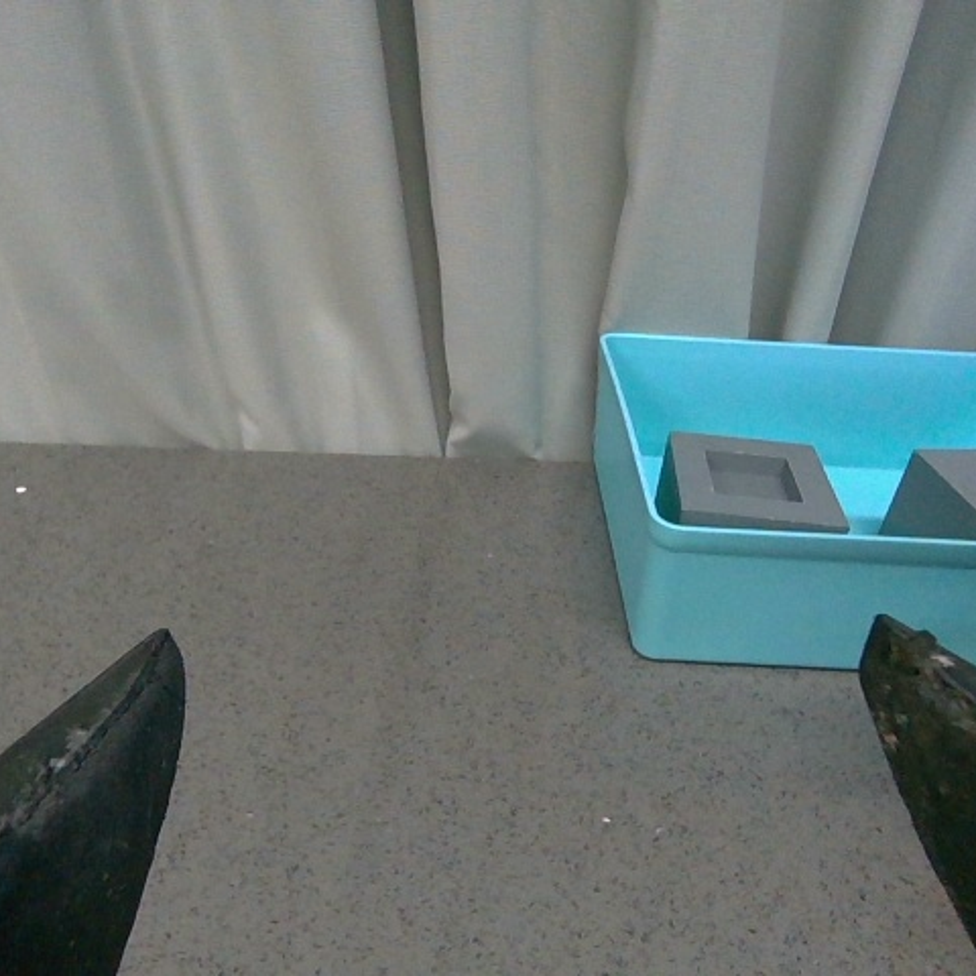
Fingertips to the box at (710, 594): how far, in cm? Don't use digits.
Thirty-six centimetres
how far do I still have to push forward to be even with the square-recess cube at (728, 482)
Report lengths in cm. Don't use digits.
Thirty-five centimetres
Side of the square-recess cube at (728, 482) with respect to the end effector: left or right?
Right
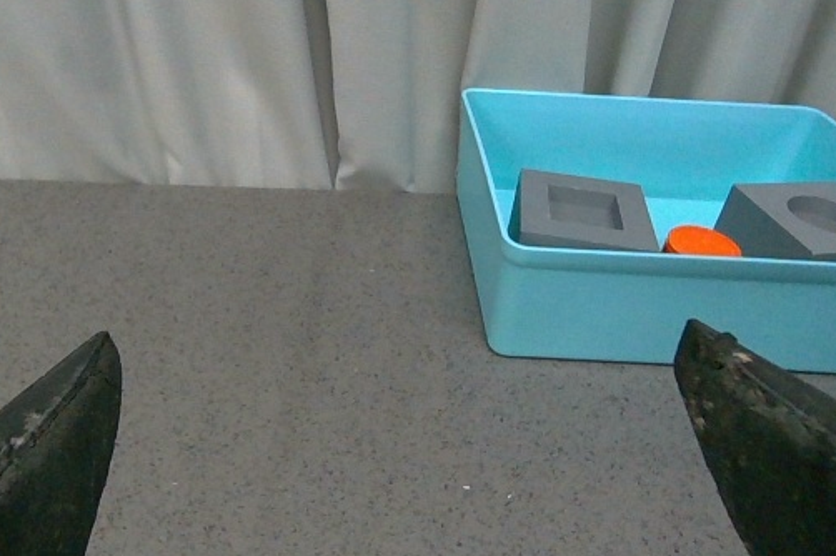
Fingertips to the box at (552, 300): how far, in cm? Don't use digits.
Thirty-five centimetres
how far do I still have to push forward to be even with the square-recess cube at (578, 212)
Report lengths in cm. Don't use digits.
Thirty-five centimetres
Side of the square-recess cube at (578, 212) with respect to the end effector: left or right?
Right
